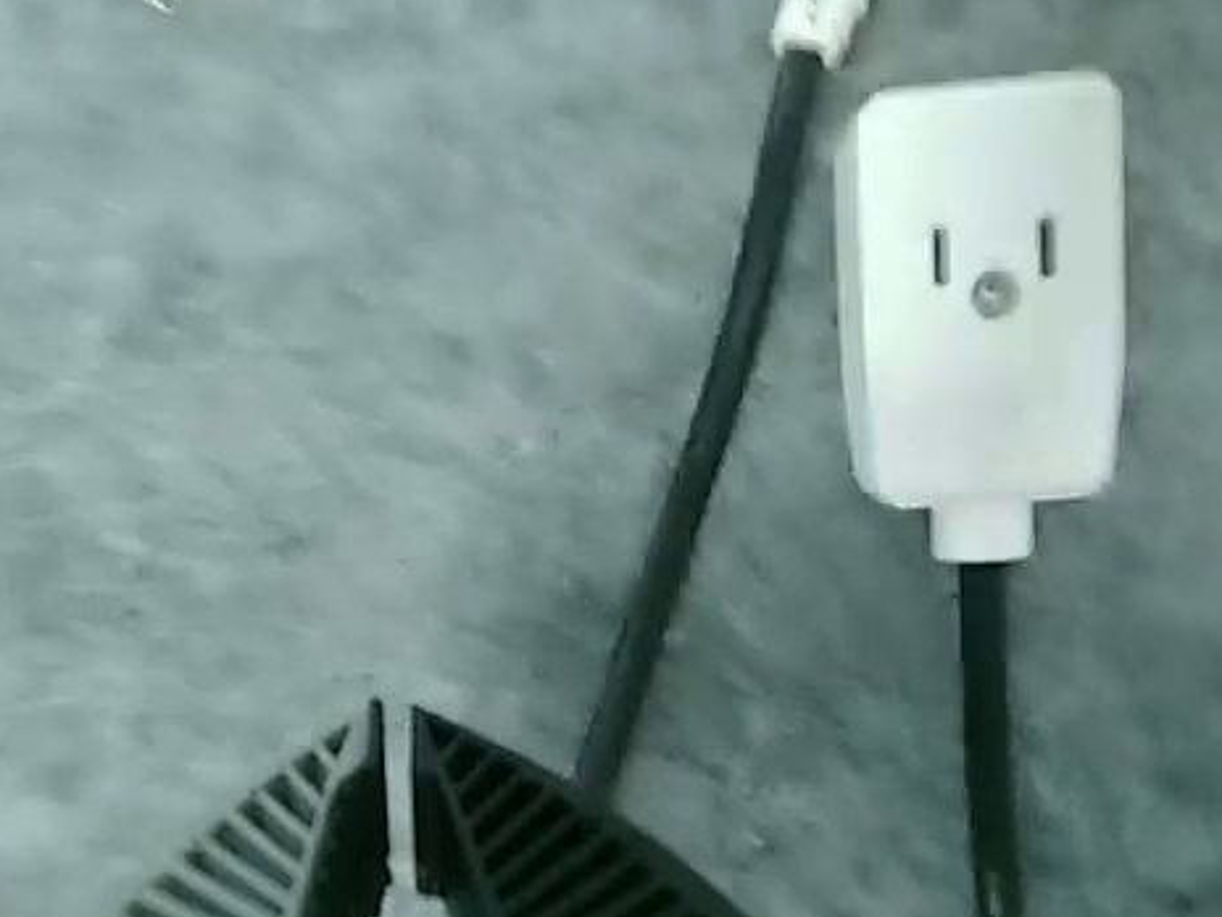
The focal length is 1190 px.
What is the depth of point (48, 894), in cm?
16.3
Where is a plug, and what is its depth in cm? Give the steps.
Location: (981, 191)
Endpoints: (976, 83), (991, 560)
Size in the image = √((991 - 976)² + (560 - 83)²) = 477 px
True size ≈ 5.6 cm
Depth = focal length × true size / size in the image = 1190 × 5.6 / 477 = 14.0 cm
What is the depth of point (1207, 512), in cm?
15.5
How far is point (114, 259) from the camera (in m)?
0.171
